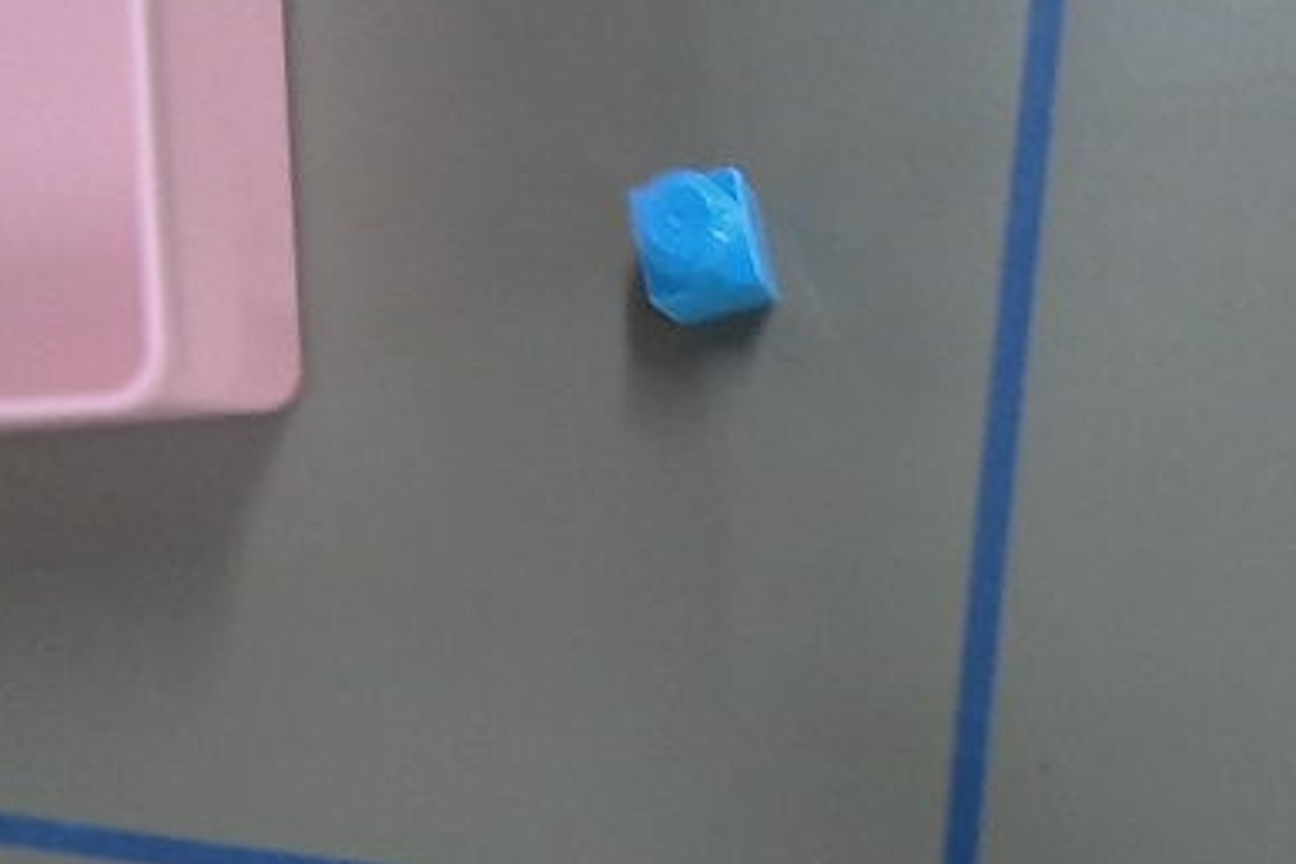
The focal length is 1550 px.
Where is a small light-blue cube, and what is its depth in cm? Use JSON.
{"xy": [698, 219], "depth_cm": 40.1}
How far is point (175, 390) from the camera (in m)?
0.382
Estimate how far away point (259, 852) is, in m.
0.466
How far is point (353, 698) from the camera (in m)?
0.463
